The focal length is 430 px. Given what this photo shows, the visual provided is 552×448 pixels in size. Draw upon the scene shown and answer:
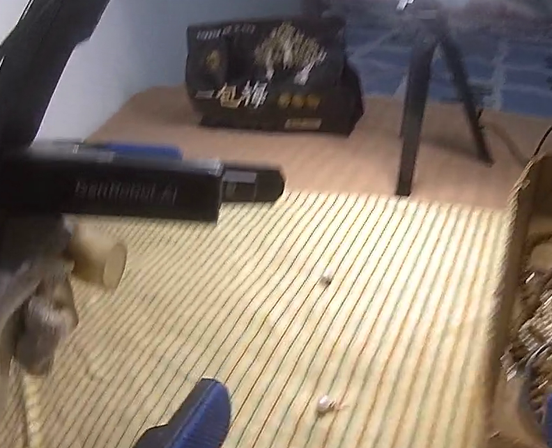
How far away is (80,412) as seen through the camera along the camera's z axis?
264 mm

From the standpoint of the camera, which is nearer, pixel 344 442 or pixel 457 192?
pixel 344 442

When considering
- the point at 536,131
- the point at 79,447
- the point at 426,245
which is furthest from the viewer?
the point at 536,131

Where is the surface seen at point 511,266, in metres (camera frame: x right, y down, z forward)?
(0.143, 0.025, 0.233)

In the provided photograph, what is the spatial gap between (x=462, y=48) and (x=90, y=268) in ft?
3.044

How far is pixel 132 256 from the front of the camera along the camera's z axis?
0.392 m

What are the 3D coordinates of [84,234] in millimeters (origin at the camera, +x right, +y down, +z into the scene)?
(-88, 3, 182)

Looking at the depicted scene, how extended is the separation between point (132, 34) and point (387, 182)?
586 millimetres

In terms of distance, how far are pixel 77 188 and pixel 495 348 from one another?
8.08 inches

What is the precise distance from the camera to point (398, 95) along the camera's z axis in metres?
0.634

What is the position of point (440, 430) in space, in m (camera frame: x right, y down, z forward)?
(0.087, 0.114, 0.204)

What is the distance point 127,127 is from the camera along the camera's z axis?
26.65 inches

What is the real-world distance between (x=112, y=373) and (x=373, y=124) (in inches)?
16.54

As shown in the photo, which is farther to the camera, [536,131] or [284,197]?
[536,131]

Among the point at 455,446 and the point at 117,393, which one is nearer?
the point at 455,446

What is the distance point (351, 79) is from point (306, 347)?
0.346 meters

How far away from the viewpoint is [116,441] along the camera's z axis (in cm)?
24.1

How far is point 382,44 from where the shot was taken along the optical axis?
35.42 inches

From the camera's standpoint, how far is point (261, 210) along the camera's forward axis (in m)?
0.409

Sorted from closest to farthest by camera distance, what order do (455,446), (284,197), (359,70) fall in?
1. (455,446)
2. (284,197)
3. (359,70)

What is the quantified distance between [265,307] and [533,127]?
16.47 inches

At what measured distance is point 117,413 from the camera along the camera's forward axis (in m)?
0.258

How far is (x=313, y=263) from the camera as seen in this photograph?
0.337m
